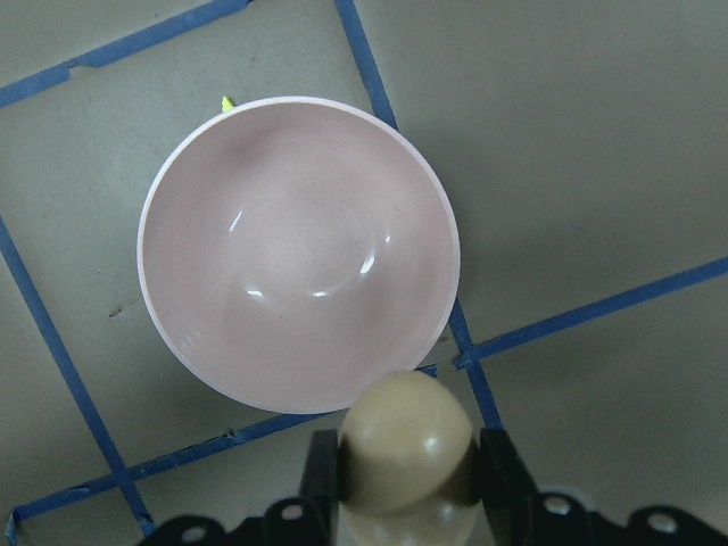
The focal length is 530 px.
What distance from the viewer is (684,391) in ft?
1.110

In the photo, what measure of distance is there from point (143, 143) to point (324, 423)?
0.667 ft

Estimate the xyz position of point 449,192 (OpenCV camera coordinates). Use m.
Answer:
(0.048, -0.047, 0.314)

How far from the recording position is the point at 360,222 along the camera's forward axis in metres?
0.305

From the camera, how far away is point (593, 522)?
0.111 m

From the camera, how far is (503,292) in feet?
1.066

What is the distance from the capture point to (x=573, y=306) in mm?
327

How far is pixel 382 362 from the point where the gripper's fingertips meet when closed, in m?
0.112

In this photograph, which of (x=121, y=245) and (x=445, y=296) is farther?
(x=121, y=245)

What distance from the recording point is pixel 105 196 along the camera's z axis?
311 millimetres

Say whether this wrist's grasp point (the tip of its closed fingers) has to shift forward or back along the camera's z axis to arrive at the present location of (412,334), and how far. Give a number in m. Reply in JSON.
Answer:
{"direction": "forward", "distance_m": 0.107}

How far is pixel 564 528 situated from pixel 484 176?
0.771 ft

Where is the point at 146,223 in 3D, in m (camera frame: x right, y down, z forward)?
(-0.108, -0.023, 0.254)

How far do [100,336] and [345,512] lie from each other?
0.240 m

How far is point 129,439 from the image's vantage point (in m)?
0.339

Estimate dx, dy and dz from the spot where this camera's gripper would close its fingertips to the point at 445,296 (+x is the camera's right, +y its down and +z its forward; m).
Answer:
(0.025, -0.047, 0.094)

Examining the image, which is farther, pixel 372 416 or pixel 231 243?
pixel 231 243

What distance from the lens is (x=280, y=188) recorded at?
299 mm

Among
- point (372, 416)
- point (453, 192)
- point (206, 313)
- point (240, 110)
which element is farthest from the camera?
point (453, 192)

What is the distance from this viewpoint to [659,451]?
34.6 centimetres

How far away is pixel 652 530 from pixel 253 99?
27.8 cm

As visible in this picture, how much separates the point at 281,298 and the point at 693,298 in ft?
0.835

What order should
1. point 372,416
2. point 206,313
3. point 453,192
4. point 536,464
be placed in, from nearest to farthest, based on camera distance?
point 372,416 < point 206,313 < point 453,192 < point 536,464

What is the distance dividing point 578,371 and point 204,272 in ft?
0.780

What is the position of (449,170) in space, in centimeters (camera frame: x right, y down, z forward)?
(4.8, -6.0, 31.1)

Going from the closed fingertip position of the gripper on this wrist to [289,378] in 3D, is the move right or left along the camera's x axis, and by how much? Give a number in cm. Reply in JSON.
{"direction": "left", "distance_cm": 5.4}
